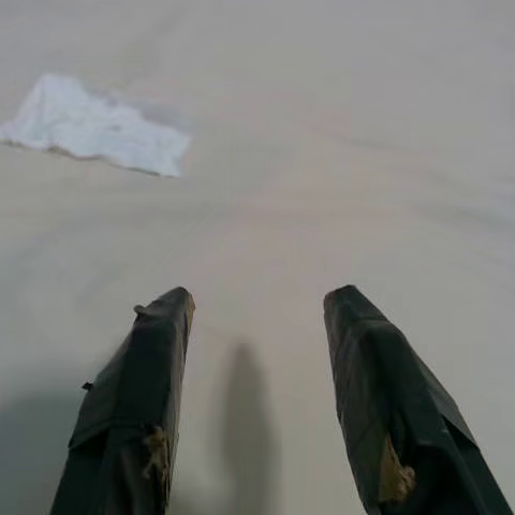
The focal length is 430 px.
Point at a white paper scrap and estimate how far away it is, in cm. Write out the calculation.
Position in the image: (89, 127)
Endpoints: (20, 106), (190, 142)
Size in pixels = √((190 − 20)² + (142 − 106)²) = 174 px
Actual size ≈ 9.4 cm
Depth = focal length × actual size ÷ size in pixels = 430 × 9.4 ÷ 174 = 23.2 cm
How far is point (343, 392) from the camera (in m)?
0.087
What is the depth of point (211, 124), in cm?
24.5
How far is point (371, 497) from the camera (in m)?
0.073
